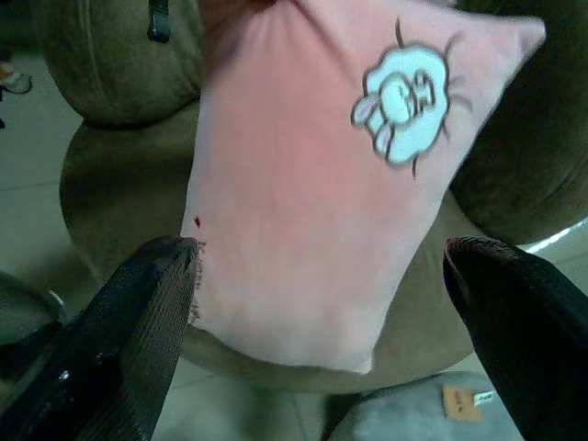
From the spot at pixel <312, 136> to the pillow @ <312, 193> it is 4.5 cm.
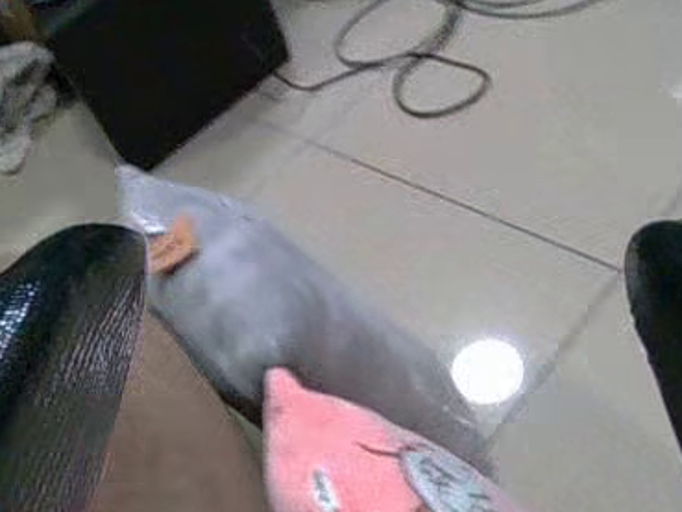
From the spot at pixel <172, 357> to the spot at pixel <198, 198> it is 15.0 cm.
